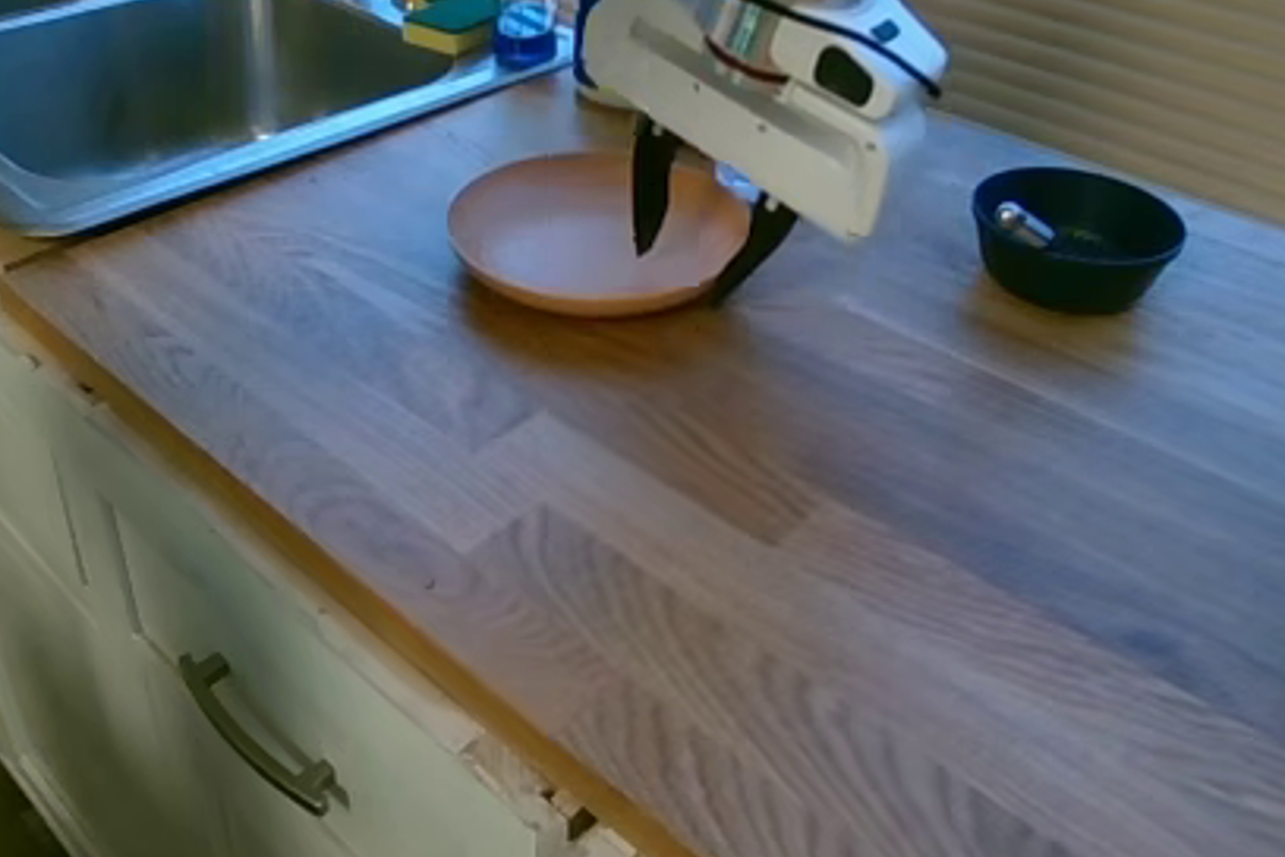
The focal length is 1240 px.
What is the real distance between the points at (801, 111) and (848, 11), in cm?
6.1
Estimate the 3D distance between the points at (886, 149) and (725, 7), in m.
0.103
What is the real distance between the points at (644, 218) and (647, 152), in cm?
4.4
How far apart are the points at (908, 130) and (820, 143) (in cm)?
4.5
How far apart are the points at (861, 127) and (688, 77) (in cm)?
10.8
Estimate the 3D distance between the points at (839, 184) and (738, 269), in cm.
9.6
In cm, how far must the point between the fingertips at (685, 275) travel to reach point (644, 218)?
4.4
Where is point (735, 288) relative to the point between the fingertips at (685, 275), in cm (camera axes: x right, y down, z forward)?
2.5, 0.8, -3.8
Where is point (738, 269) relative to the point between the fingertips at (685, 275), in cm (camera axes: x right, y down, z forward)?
2.5, -0.3, -4.5
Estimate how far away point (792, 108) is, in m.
0.632
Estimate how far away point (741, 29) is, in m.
0.599
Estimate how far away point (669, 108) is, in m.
0.682
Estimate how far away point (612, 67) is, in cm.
69.8
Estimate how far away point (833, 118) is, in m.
0.607
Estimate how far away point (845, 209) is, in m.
0.632
